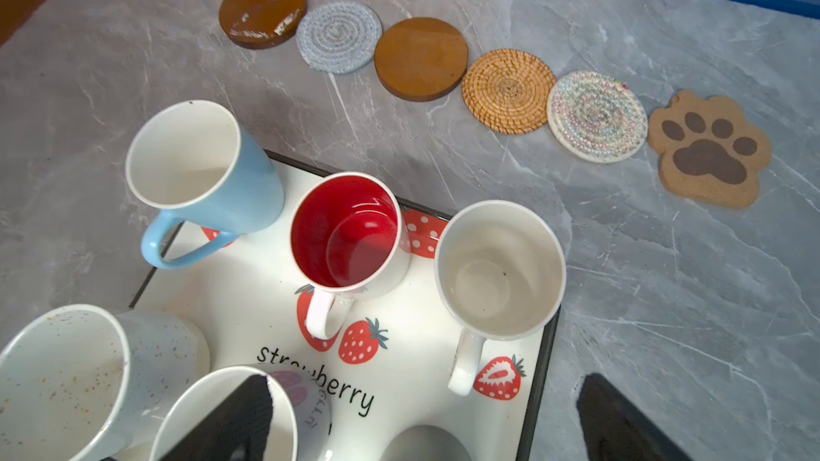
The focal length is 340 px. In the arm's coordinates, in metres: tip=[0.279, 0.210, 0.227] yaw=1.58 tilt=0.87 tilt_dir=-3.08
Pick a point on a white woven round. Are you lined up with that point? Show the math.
White woven round: pixel (338, 30)
Going straight down, the gripper lands at: (441, 364)
Offset right in the picture: about -0.119 m
Offset up in the picture: about 0.351 m
Picture right, in the arm's axes = (cos(yaw), sin(yaw)) = (cos(1.58), sin(1.58)) = (-0.009, 1.000)
Picture up, in the arm's axes = (-sin(yaw), cos(yaw)) = (-1.000, -0.009)
Move = offset right * picture right + offset up * picture up = -0.119 * (-0.009, 1.000) + 0.351 * (-1.000, -0.009) = (-0.350, -0.122) m
Target = tip + move = (0.279, 0.210) + (-0.350, -0.122) = (-0.071, 0.088) m
Distance to move = sqrt((-0.350)^2 + (-0.122)^2) = 0.371 m
Lined up (within 0.02 m)? 0.371 >= 0.02, so no
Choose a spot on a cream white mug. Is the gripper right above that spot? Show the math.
Cream white mug: pixel (87, 378)
Going straight down, the gripper lands at: (441, 364)
Offset right in the picture: about -0.271 m
Offset up in the picture: about -0.008 m
Picture right, in the arm's axes = (cos(yaw), sin(yaw)) = (cos(1.58), sin(1.58)) = (-0.009, 1.000)
Picture up, in the arm's axes = (-sin(yaw), cos(yaw)) = (-1.000, -0.009)
Move = offset right * picture right + offset up * picture up = -0.271 * (-0.009, 1.000) + (-0.008) * (-1.000, -0.009) = (0.010, -0.271) m
Target = tip + move = (0.279, 0.210) + (0.010, -0.271) = (0.289, -0.061) m
Distance to move = sqrt(0.010^2 + (-0.271)^2) = 0.271 m
Lined up (within 0.02 m)? 0.271 >= 0.02, so no
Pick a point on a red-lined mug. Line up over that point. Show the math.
Red-lined mug: pixel (348, 234)
Going straight down, the gripper lands at: (441, 364)
Offset right in the picture: about -0.084 m
Offset up in the picture: about 0.105 m
Picture right, in the arm's axes = (cos(yaw), sin(yaw)) = (cos(1.58), sin(1.58)) = (-0.009, 1.000)
Picture up, in the arm's axes = (-sin(yaw), cos(yaw)) = (-1.000, -0.009)
Move = offset right * picture right + offset up * picture up = -0.084 * (-0.009, 1.000) + 0.105 * (-1.000, -0.009) = (-0.104, -0.085) m
Target = tip + move = (0.279, 0.210) + (-0.104, -0.085) = (0.175, 0.125) m
Distance to move = sqrt((-0.104)^2 + (-0.085)^2) = 0.134 m
Lined up already (within 0.02 m)? 0.134 >= 0.02, so no
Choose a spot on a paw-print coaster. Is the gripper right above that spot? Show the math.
Paw-print coaster: pixel (714, 150)
Going straight down, the gripper lands at: (441, 364)
Offset right in the picture: about 0.282 m
Offset up in the picture: about 0.183 m
Picture right, in the arm's axes = (cos(yaw), sin(yaw)) = (cos(1.58), sin(1.58)) = (-0.009, 1.000)
Picture up, in the arm's axes = (-sin(yaw), cos(yaw)) = (-1.000, -0.009)
Move = offset right * picture right + offset up * picture up = 0.282 * (-0.009, 1.000) + 0.183 * (-1.000, -0.009) = (-0.186, 0.280) m
Target = tip + move = (0.279, 0.210) + (-0.186, 0.280) = (0.093, 0.490) m
Distance to move = sqrt((-0.186)^2 + 0.280^2) = 0.336 m
Lined up (within 0.02 m)? 0.336 >= 0.02, so no
